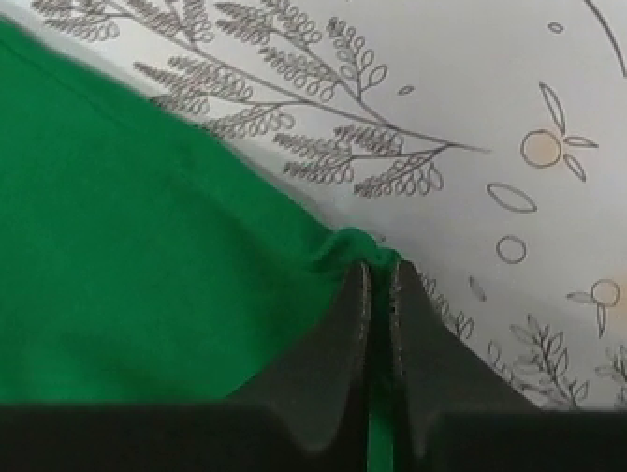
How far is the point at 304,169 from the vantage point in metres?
0.160

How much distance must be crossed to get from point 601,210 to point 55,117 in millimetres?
119

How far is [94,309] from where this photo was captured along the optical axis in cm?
16.6

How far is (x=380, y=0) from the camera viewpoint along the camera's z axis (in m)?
0.151

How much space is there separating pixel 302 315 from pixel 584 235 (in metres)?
0.064

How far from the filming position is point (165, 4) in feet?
0.515

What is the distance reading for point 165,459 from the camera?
0.034m

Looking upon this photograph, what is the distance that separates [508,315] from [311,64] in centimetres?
6.9

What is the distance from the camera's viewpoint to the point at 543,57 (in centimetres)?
14.9

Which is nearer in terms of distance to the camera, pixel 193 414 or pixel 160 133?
pixel 193 414

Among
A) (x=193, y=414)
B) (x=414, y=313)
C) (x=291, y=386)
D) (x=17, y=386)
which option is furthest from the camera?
(x=17, y=386)

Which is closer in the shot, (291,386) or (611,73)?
(291,386)

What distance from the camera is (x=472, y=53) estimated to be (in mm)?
151

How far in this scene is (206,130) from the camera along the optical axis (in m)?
0.161

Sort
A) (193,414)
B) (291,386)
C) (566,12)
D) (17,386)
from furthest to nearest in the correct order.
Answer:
(17,386)
(566,12)
(291,386)
(193,414)

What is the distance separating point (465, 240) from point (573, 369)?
3.8 centimetres

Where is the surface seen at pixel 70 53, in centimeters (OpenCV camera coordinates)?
(-5.2, -3.9, 16.2)

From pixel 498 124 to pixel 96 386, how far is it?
10.4cm

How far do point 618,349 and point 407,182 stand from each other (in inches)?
2.35

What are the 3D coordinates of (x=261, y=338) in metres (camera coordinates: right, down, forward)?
(-0.011, 0.022, 0.163)

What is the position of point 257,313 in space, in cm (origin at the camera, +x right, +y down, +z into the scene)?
(-1.2, 1.7, 16.3)

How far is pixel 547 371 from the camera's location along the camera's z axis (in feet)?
0.530
